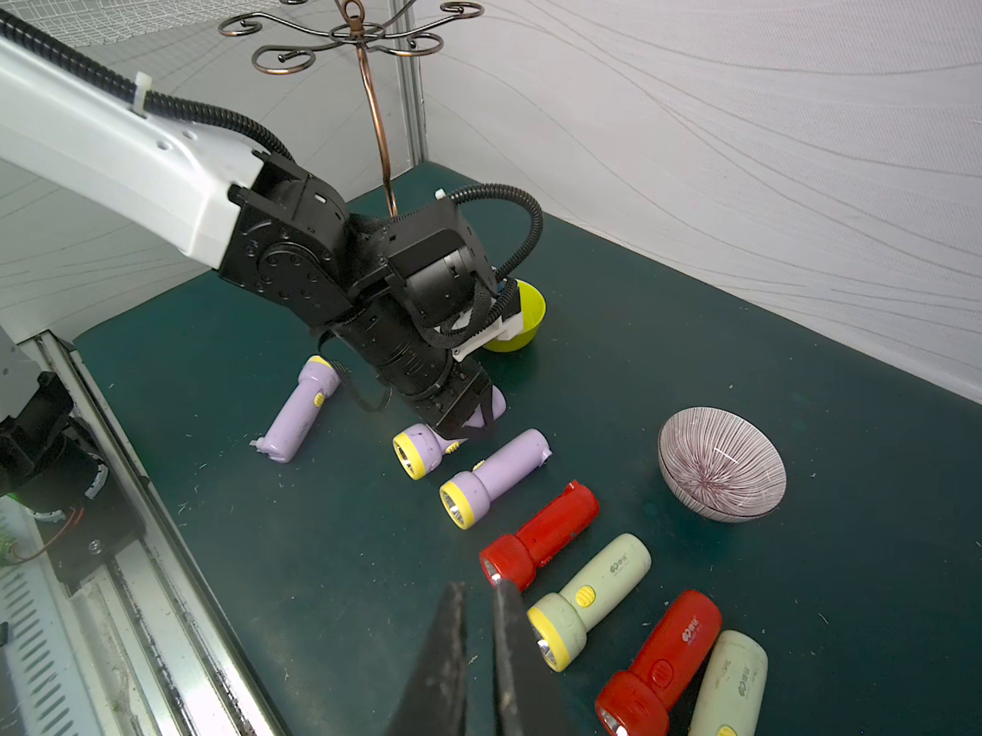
* **the pale green flashlight at x=573, y=608 forward distance from tips along the gripper's pointing direction (inches):** 6.3
* **range to the red flashlight at x=518, y=554 from gripper tips (inches):** 11.7
* **Up or down in image to aim the jaws at the pale green flashlight at x=573, y=608:** down
* **fingertip-to-purple flashlight at x=280, y=442 distance (inches):** 16.7
* **the pale green flashlight at x=573, y=608 left-right relation to gripper:** right
